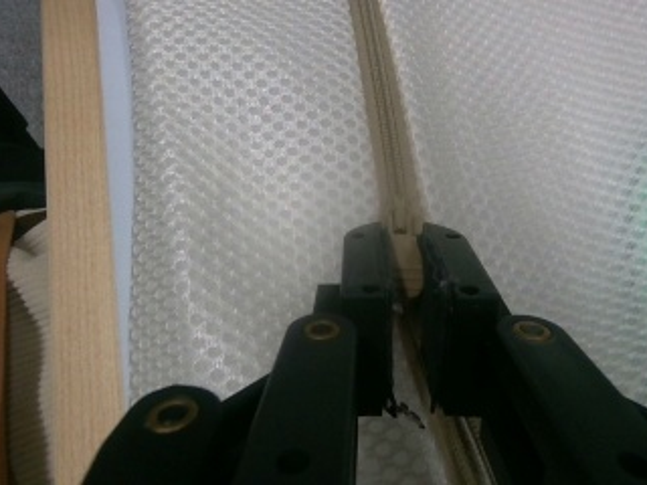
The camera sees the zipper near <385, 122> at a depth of 12 centimeters.
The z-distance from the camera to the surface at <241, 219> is 12 centimeters.
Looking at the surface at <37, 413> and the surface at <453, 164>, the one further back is the surface at <37, 413>.
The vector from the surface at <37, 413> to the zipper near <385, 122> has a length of 16 centimeters.
